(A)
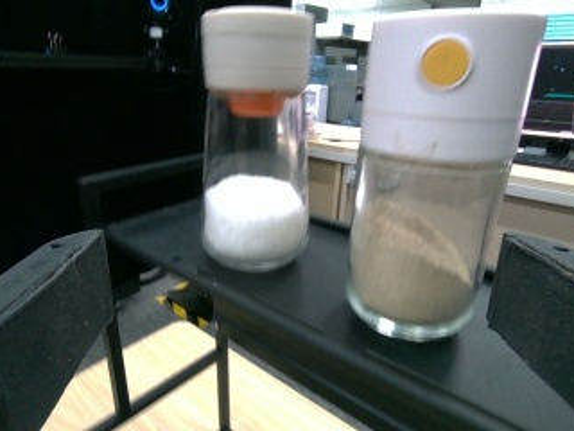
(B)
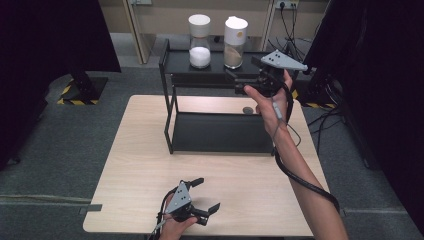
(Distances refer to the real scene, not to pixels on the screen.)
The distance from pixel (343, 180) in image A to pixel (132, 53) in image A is 0.96 meters.
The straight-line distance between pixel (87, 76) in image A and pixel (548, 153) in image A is 1.73 meters.
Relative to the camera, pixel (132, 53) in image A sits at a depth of 1.29 meters.
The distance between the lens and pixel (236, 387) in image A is 0.53 meters.
